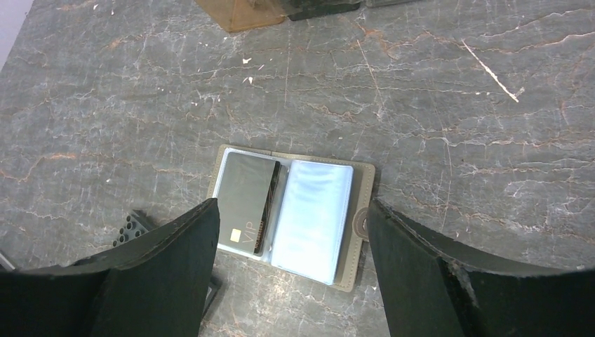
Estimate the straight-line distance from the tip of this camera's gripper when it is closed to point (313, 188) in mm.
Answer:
107

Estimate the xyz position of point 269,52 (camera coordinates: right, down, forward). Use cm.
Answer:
(-2.9, -12.5, 32.3)

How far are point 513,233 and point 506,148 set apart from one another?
0.062 m

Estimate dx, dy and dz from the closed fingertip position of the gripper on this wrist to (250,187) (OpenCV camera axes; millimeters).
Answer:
(-41, 0, 131)

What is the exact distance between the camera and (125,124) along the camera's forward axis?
0.384 metres

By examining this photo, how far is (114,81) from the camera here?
0.410 m

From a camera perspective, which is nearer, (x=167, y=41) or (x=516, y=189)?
(x=516, y=189)

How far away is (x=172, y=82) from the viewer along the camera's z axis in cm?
36.7

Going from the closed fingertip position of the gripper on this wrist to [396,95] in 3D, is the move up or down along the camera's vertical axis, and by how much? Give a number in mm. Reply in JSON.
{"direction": "up", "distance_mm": 81}

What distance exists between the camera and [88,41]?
45.3cm

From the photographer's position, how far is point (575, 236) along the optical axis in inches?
7.89

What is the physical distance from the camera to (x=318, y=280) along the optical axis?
0.238 m

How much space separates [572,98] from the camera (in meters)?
0.216

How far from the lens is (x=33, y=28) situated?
0.521 meters

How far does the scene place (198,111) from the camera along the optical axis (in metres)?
0.343

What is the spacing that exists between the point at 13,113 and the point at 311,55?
20.04 inches

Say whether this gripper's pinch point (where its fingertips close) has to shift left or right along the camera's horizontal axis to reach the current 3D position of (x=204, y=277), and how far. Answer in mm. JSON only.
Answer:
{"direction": "left", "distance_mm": 36}

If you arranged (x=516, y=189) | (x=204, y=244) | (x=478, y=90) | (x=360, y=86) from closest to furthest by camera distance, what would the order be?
(x=204, y=244) < (x=516, y=189) < (x=478, y=90) < (x=360, y=86)

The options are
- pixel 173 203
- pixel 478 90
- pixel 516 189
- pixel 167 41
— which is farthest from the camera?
pixel 167 41

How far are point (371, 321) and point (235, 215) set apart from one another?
0.475 ft

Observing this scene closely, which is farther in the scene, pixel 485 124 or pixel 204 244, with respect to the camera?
pixel 485 124

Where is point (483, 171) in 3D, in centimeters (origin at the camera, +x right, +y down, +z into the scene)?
(14.1, 0.2, 22.7)

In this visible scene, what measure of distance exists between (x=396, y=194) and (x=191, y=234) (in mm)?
184

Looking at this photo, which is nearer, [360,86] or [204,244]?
[204,244]

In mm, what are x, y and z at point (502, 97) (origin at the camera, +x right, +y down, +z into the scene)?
(160, -55, 232)

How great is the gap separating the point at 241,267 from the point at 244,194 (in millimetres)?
69

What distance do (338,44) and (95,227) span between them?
353mm
